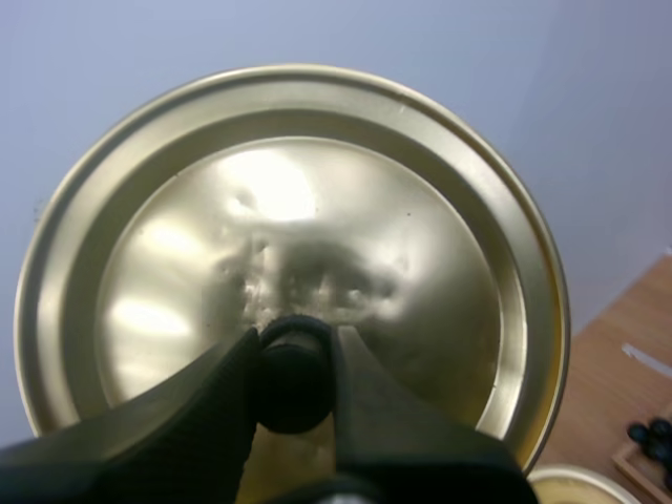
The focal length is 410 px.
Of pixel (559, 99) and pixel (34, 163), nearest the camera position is pixel (34, 163).
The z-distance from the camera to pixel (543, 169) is 461 mm.
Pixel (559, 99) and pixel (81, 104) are 445 mm apart.
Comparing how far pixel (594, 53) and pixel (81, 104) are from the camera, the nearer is pixel (81, 104).
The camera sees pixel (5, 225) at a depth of 289 mm.
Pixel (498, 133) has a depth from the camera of 421 mm.
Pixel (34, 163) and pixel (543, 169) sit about 479 mm from each other.
